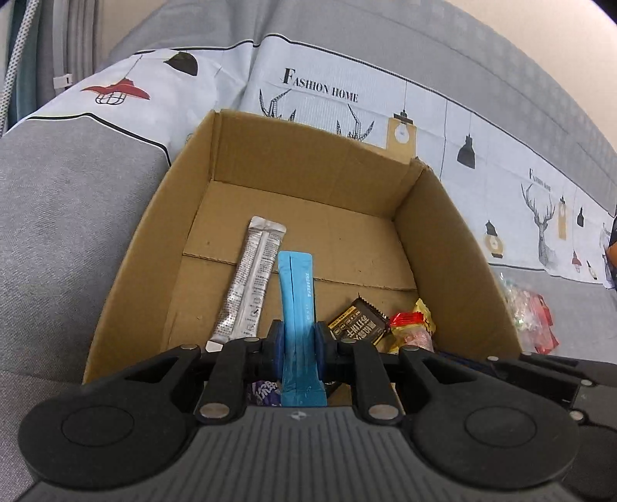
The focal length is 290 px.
Compute the depth of pixel [222, 147] in camera coordinates.
That's 31.0cm.
How far away does pixel [541, 175] sit from the point where this was shot?
That's 53.9cm.
Could you work out the distance between pixel [398, 229] and pixel [349, 355]?
Around 31.7cm, point to point.
